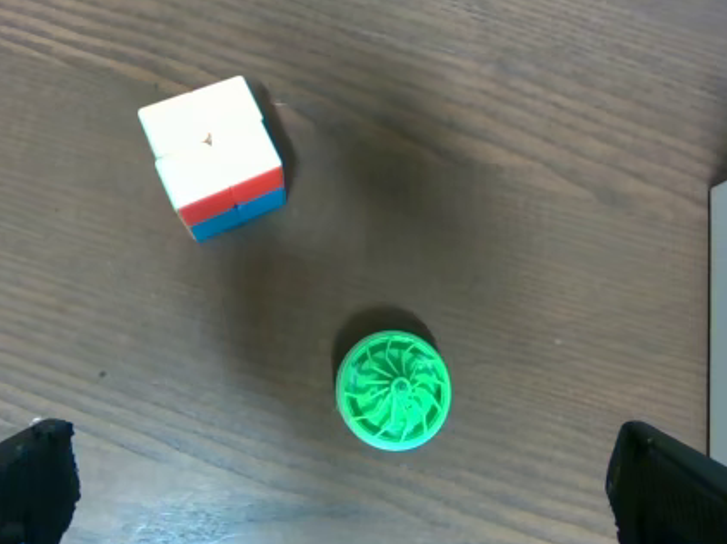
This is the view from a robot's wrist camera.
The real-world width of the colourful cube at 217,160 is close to 5 centimeters.
